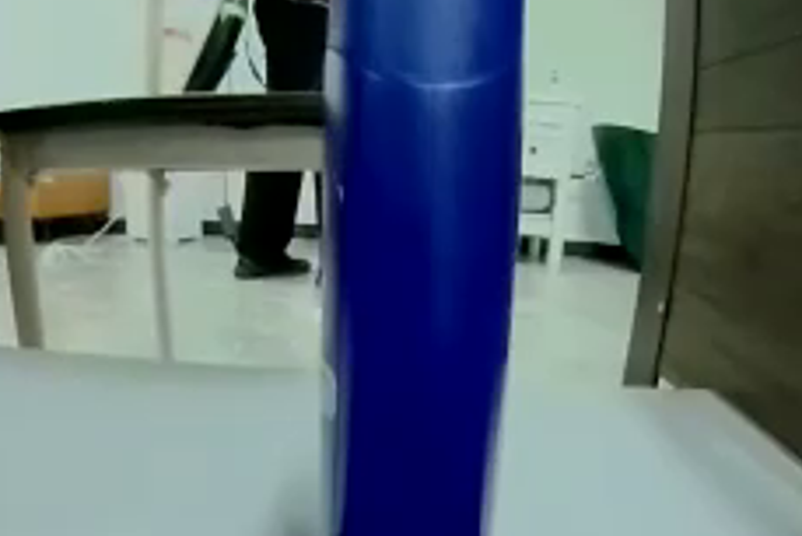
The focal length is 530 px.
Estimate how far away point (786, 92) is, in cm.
26.7
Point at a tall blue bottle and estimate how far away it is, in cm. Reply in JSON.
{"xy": [425, 8], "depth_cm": 7.3}
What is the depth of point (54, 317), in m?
1.325
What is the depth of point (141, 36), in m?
2.662
